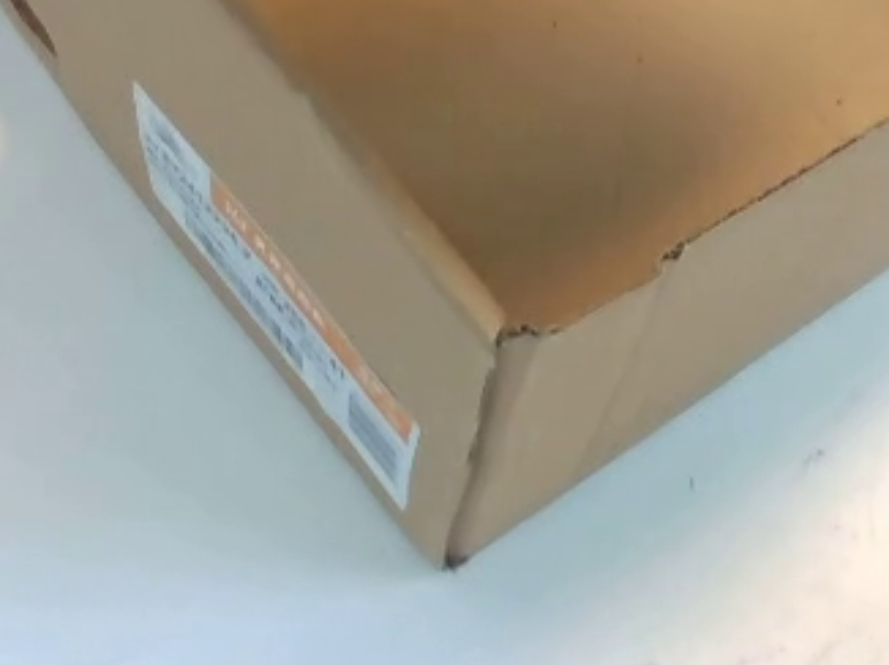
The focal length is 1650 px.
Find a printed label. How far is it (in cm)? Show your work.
Position in the image: (230, 241)
Edge pixels: (137, 118), (410, 469)
Apparent span = √((410 − 137)² + (469 − 118)²) = 445 px
True span ≈ 10.3 cm
Depth = focal length × true span / apparent span = 1650 × 10.3 / 445 = 38.2 cm
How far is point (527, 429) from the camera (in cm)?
33.2
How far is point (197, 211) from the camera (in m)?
0.382
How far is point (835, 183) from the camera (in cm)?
32.6
